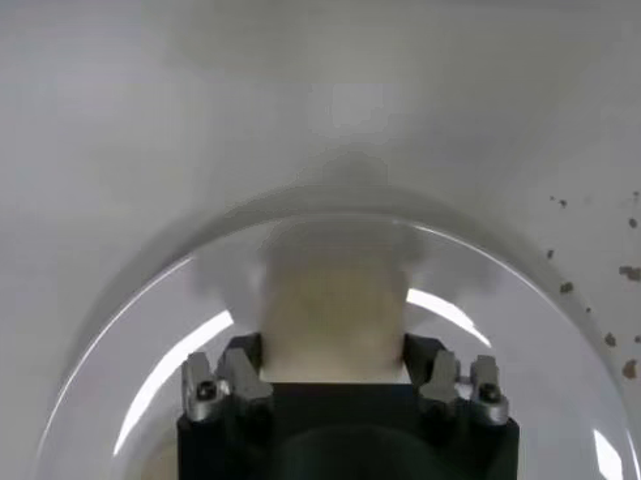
Depth estimate for the spot at column 289, row 187, please. Use inches. Leave out the unit. 9.6
The spot at column 48, row 225 is how far from the camera? Use inches. Leave out the unit. 9.3
Please estimate how far the spot at column 535, row 270 lies from the spot at column 125, row 252. Use inches. Leave out the unit. 9.3
The spot at column 201, row 288 is less than 6 in from camera, true? True or false? False
